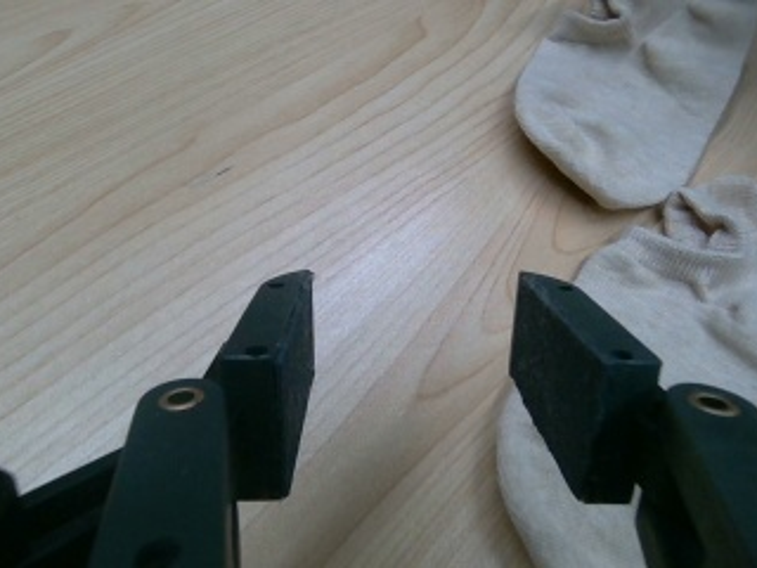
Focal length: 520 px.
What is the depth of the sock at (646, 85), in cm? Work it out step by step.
True size ≈ 8.7 cm
Edge pixels: (548, 38), (718, 120)
Apparent size = √((718 - 548)² + (120 - 38)²) = 189 px
Depth = focal length · true size / apparent size = 520 · 8.7 / 189 = 23.9 cm
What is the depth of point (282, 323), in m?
0.082
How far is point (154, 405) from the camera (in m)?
0.067
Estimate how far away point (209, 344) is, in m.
0.151
